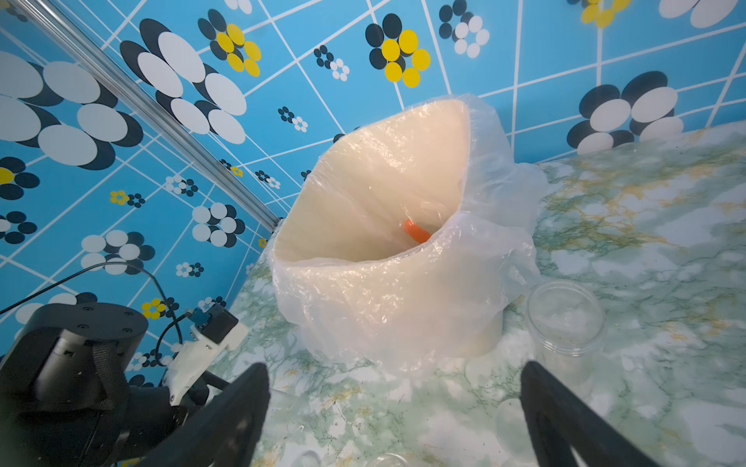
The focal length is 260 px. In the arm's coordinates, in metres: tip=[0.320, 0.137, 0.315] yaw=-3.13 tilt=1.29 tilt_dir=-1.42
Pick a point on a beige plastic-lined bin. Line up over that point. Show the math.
Beige plastic-lined bin: pixel (384, 307)
Spot straight below the gripper: below the image
Error right in the image ≈ -0.032 m
Error up in the image ≈ 0.066 m
Image right, in the arm's axes = (cos(yaw), sin(yaw)) = (cos(-3.13), sin(-3.13)) = (-1.000, -0.012)
Image up, in the arm's axes = (-sin(yaw), cos(yaw)) = (0.012, -1.000)
Move = error right × image right + error up × image up = -0.032 × (-1.000, -0.012) + 0.066 × (0.012, -1.000) = (0.033, -0.066) m
New position = tip + move = (0.320, 0.137) + (0.033, -0.066) = (0.353, 0.071) m
Length of the move = √(0.033² + (-0.066)²) = 0.074 m
Lined up before moving (within 0.02 m)? 0.074 ≥ 0.02, so no
